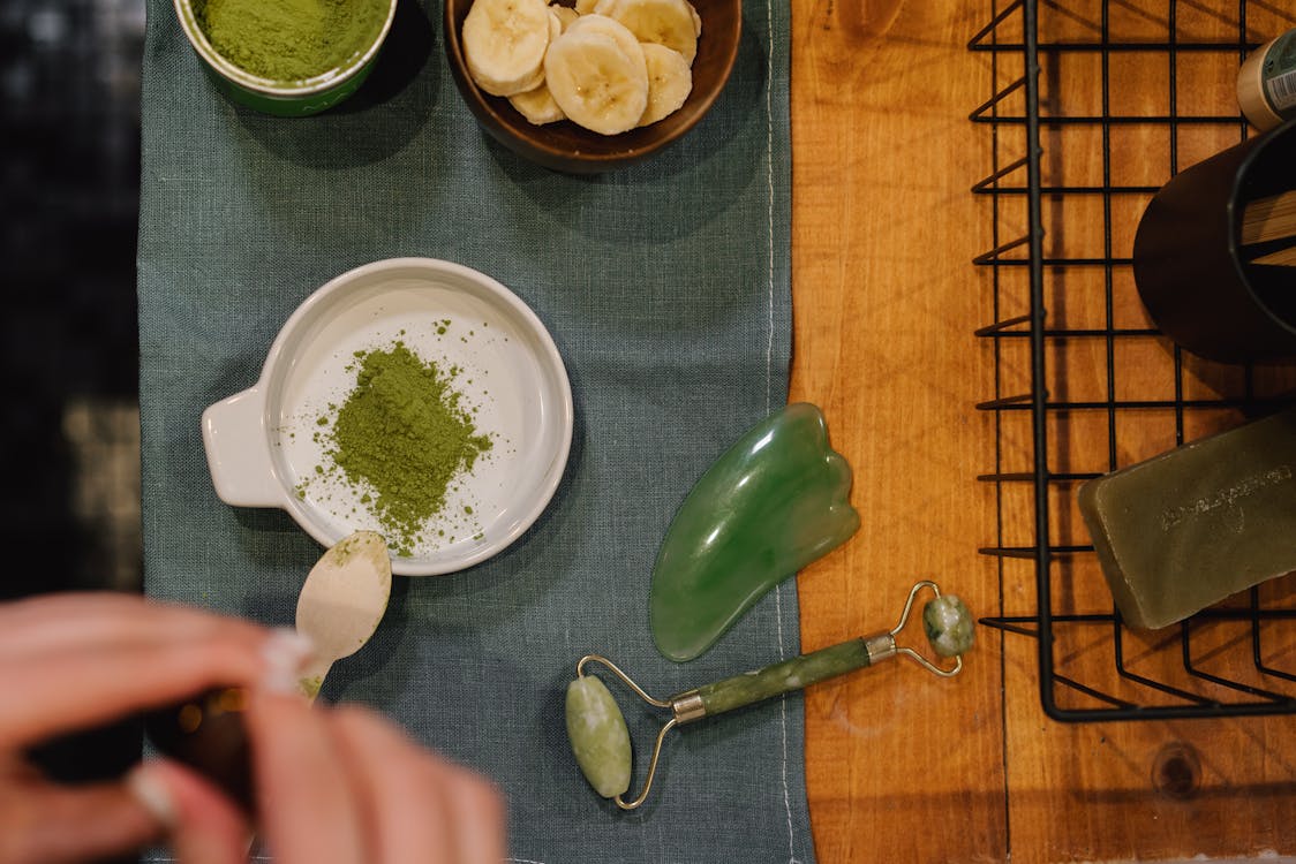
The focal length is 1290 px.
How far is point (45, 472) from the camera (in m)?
0.437
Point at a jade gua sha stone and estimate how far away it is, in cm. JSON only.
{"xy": [748, 528], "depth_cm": 45.0}
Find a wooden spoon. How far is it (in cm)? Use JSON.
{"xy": [343, 603], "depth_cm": 42.3}
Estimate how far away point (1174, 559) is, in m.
0.428
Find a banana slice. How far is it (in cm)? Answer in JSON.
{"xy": [596, 82], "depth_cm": 40.6}
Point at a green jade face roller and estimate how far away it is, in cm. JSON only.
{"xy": [741, 689], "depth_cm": 44.1}
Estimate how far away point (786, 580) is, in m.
0.454
